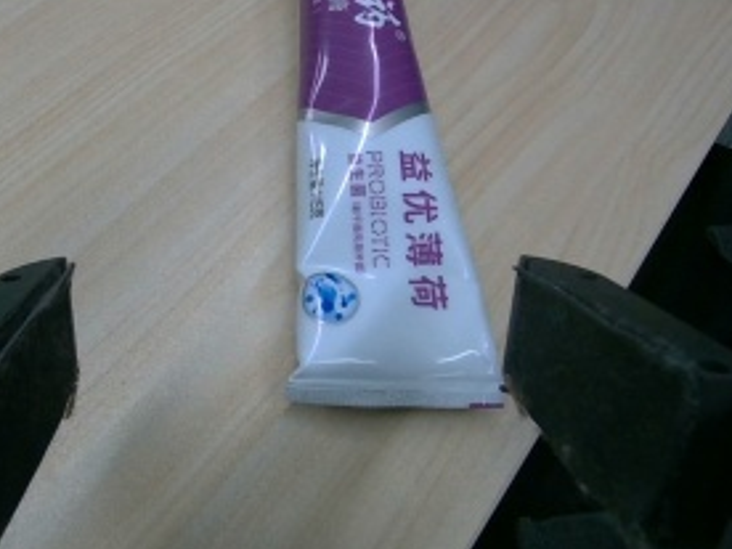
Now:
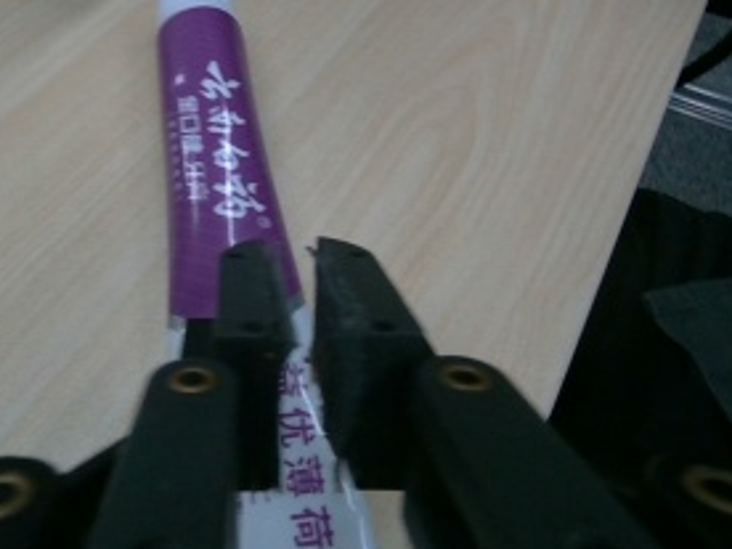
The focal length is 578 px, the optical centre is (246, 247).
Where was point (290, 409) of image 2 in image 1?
[416, 190]
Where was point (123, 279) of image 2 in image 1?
[249, 89]
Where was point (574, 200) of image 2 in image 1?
[690, 76]
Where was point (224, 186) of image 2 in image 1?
[364, 0]
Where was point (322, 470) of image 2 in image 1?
[441, 246]
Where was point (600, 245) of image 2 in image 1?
[713, 117]
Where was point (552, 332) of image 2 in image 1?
[659, 183]
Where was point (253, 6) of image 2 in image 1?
out of view
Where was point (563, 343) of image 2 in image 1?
[668, 193]
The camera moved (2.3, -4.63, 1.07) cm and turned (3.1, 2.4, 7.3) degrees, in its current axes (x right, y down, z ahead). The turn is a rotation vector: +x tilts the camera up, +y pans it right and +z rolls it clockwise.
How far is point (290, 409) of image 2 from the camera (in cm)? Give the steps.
In image 1: (416, 190)
Lens distortion: small
Without the rotation = (416, 190) rotated by (-3.1, -2.4, -7.3) degrees = (383, 203)
Disparity in y = 203 - 409 = -206 px
Pixels from centre = 203 - 247 = -44 px
Depth = (focal length * move down - pixels from centre * move ahead) / disparity = (578 * (-4.63) - (-44) * 1.07) / (-206) = (-2676.14 - (-47.08)) / (-206) = -2629.06 / (-206) = 12.8 cm
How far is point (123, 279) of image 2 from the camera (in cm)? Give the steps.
In image 1: (249, 89)
Lens distortion: small
Without the rotation = (249, 89) rotated by (-3.1, -2.4, -7.3) degrees = (207, 124)
Disparity in y = 124 - 279 = -155 px
Pixels from centre = 124 - 247 = -123 px
Depth = (focal length * move down - pixels from centre * move ahead) / disparity = (578 * (-4.63) - (-123) * 1.07) / (-155) = (-2676.14 - (-131.61)) / (-155) = -2544.53 / (-155) = 16.4 cm
